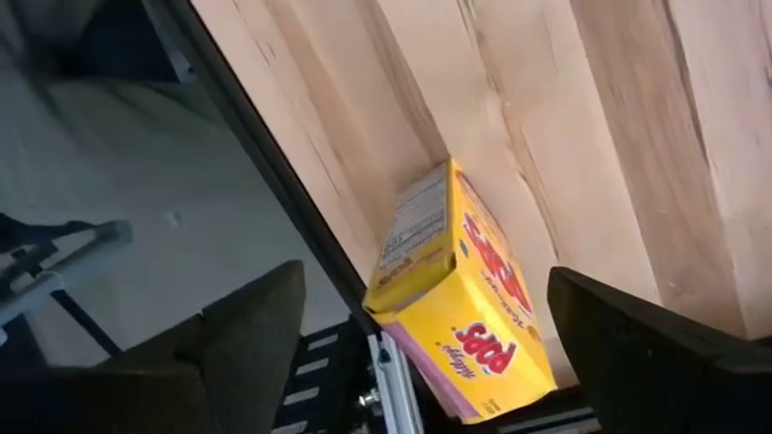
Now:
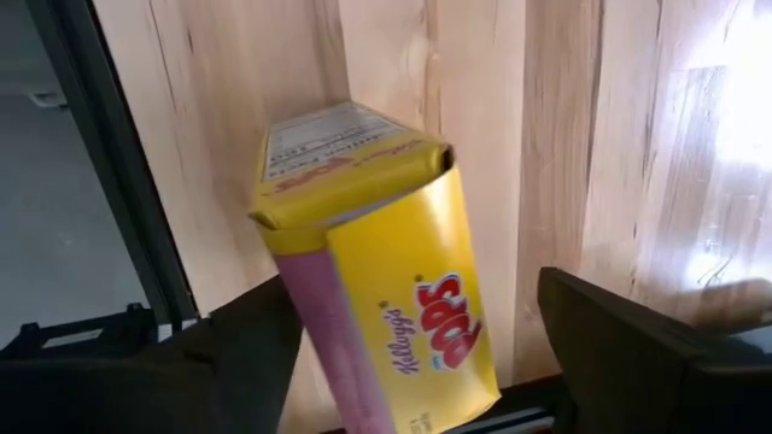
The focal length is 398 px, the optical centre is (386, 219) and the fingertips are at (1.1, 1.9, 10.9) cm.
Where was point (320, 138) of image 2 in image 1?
[410, 226]
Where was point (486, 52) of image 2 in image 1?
[553, 82]
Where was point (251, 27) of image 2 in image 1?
[371, 135]
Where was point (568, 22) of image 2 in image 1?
[628, 23]
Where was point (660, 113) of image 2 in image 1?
out of view
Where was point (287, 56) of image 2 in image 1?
[397, 143]
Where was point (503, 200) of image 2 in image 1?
[610, 199]
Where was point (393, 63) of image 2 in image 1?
[475, 120]
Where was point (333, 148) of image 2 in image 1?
[411, 244]
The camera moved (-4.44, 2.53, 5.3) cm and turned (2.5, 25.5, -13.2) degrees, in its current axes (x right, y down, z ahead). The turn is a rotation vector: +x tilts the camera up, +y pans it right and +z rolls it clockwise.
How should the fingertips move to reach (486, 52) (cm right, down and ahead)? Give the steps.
In image 1: (553, 82)
Lens distortion: small
With the camera's turn undone = (553, 82) rotated by (-2.5, -25.5, 13.2) degrees = (389, 131)
Disparity in x = 389 - 486 = -97 px
Pixels from centre = 389 - 386 = 3 px
Depth = (focal length * move right - pixels from centre * move ahead) / disparity = (398 * (-4.44) - 3 * 5.3) / (-97) = (-1767.12 - 15.9) / (-97) = -1783.02 / (-97) = 18.4 cm
Right of the camera = (x - centre x) * depth / focal length = (486 - 386) * 18.4 / 398 = 4.6 cm
Down from the camera = (y - centre y) * depth / focal length = (52 - 219) * 18.4 / 398 = -7.7 cm
From the fingertips = (right, down, depth) - fingertips = (4.6, -7.7, 18.4) - (1.1, 1.9, 10.9) = (3.5, -9.6, 7.5) cm
Between the fingers? no
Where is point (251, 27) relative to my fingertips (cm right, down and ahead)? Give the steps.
In image 1: (371, 135)
Lens distortion: small
With the camera's turn undone = (371, 135) rotated by (-2.5, -25.5, 13.2) degrees = (201, 121)
Disparity in y = 121 - 27 = 94 px
Pixels from centre = 121 - 219 = -98 px
Depth = (focal length * move down - pixels from centre * move ahead) / disparity = (398 * 2.53 - (-98) * 5.3) / 94 = (1006.94 - (-519.4)) / 94 = 1526.34 / 94 = 16.2 cm
Right of the camera ~ -5.6 cm
Down from the camera ~ -8.0 cm
From the fingertips = (right, down, depth) - fingertips = (-5.6, -8.0, 16.2) - (1.1, 1.9, 10.9) = (-6.7, -9.9, 5.3) cm
Between the fingers? no
